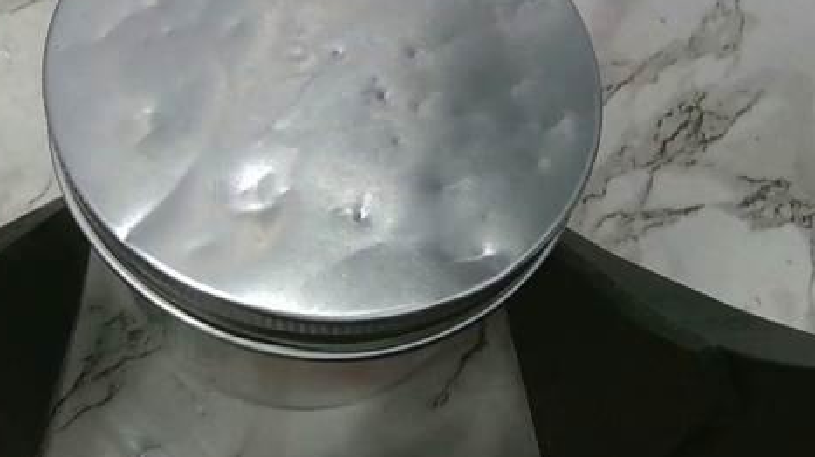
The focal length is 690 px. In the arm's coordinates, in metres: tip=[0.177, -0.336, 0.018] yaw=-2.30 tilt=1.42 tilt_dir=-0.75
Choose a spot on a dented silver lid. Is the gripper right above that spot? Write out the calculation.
Dented silver lid: pixel (323, 86)
Going straight down, the gripper lands at: (288, 215)
Error right in the picture ≈ 0.002 m
Error up in the picture ≈ -0.007 m (measured in the arm's xy plane; from this camera angle, the point appears above the landing spot)
Picture right, in the arm's axes = (cos(yaw), sin(yaw)) = (cos(-2.30), sin(-2.30)) = (-0.666, -0.746)
Picture up, in the arm's axes = (-sin(yaw), cos(yaw)) = (0.746, -0.666)
Move = error right × picture right + error up × picture up = 0.002 × (-0.666, -0.746) + (-0.007) × (0.746, -0.666) = (-0.007, 0.003) m
New position = tip + move = (0.177, -0.336) + (-0.007, 0.003) = (0.170, -0.333) m
Distance to move = √((-0.007)² + 0.003²) = 0.008 m
Lined up (within 0.02 m)? 0.008 < 0.02, so yes
